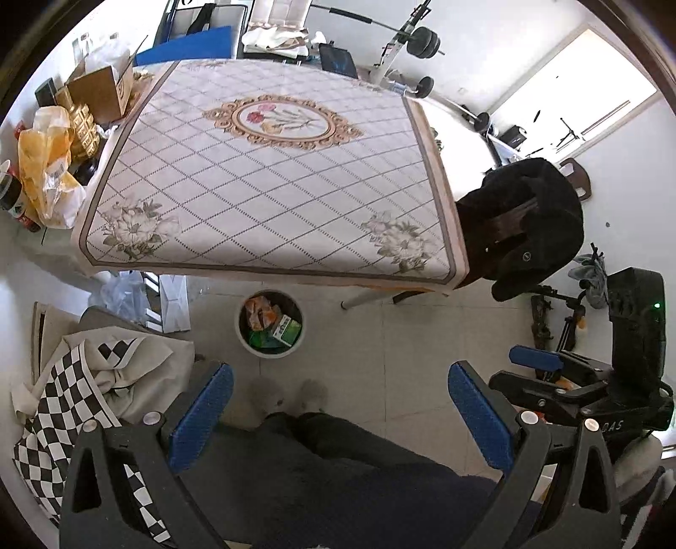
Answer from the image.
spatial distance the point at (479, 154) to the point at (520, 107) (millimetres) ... 1033
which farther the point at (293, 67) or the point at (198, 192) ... point at (293, 67)
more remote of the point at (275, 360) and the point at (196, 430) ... point at (275, 360)
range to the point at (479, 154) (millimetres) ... 2107
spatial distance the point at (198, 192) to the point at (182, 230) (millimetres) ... 79
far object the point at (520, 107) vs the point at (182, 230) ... point at (520, 107)
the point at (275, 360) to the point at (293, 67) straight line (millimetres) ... 1124
